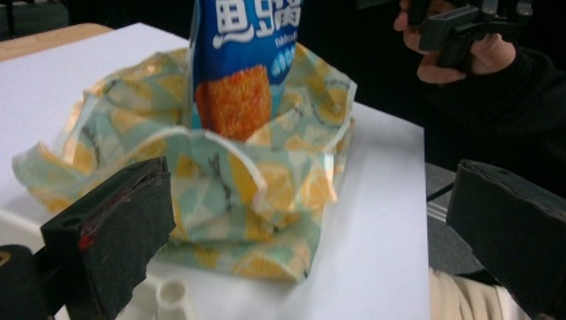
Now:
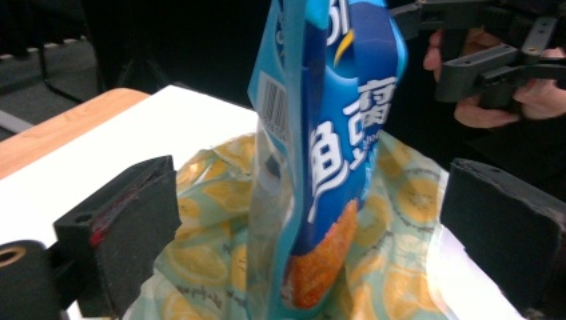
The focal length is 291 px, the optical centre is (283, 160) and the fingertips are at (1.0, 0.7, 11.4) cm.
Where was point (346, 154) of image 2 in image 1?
[252, 19]
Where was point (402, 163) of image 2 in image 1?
[322, 77]
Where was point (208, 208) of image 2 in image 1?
[160, 94]
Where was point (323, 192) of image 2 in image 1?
[230, 40]
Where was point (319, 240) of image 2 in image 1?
[227, 76]
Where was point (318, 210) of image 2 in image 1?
[224, 47]
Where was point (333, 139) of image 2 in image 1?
[240, 2]
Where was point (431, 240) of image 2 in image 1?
[338, 133]
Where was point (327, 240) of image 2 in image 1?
[236, 81]
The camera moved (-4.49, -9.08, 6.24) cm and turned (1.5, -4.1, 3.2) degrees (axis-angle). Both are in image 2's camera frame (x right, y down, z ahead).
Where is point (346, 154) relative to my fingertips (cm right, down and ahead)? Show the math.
In image 1: (252, 19)
Lens distortion: small
With the camera's turn undone = (252, 19) rotated by (-1.5, 4.1, -3.2) degrees = (266, 30)
Shift in y = 30 - 154 = -124 px
Pixels from centre = 30 - 160 = -130 px
Depth = (focal length × move down - pixels from centre × move ahead) / shift = (291 × (-9.08) - (-130) × 6.24) / (-124) = (-2642.28 - (-811.2)) / (-124) = -1831.08 / (-124) = 14.8 cm
Right of the camera = (x - centre x) × depth / focal length = (346 - 283) × 14.8 / 291 = 3.2 cm
Down from the camera = (y - centre y) × depth / focal length = (154 - 160) × 14.8 / 291 = -0.3 cm
From the fingertips = (right, down, depth) - fingertips = (3.2, -0.3, 14.8) - (1.0, 0.7, 11.4) = (2.2, -1.0, 3.4) cm
If I closed now, would that point be between the fingertips? no
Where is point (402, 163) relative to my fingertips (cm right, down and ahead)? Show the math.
In image 1: (322, 77)
Lens distortion: small
With the camera's turn undone = (322, 77) rotated by (-1.5, 4.1, -3.2) degrees = (339, 82)
Shift in y = 82 - 163 = -81 px
Pixels from centre = 82 - 160 = -78 px
Depth = (focal length × move down - pixels from centre × move ahead) / shift = (291 × (-9.08) - (-78) × 6.24) / (-81) = (-2642.28 - (-486.72)) / (-81) = -2155.56 / (-81) = 26.6 cm
Right of the camera = (x - centre x) × depth / focal length = (402 - 283) × 26.6 / 291 = 10.9 cm
Down from the camera = (y - centre y) × depth / focal length = (163 - 160) × 26.6 / 291 = 0.3 cm
From the fingertips = (right, down, depth) - fingertips = (10.9, 0.3, 26.6) - (1.0, 0.7, 11.4) = (9.9, -0.4, 15.2) cm
If I closed now, would that point be between the fingertips? no
